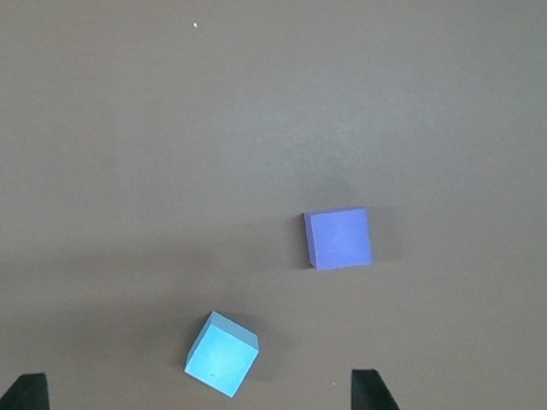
The z-distance from the camera to the surface at x=158, y=238 is 23.5 inches.
The surface at x=133, y=364 appears at a camera distance of 23.6 inches.
The distance from the camera to the surface at x=112, y=93 comes out to 23.0 inches.
From where the picture was taken, the surface at x=422, y=267 is about 24.4 inches away.
